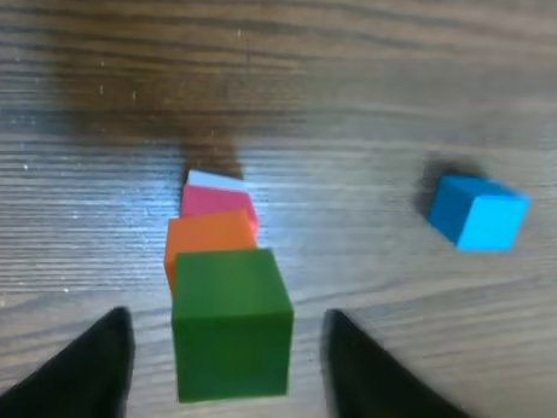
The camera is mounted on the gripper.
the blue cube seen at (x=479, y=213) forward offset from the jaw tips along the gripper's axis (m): 0.077
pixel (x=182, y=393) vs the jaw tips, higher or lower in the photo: lower
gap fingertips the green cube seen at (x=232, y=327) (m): 0.015
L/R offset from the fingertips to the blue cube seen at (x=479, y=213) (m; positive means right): 0.107
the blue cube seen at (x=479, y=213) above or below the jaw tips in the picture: above
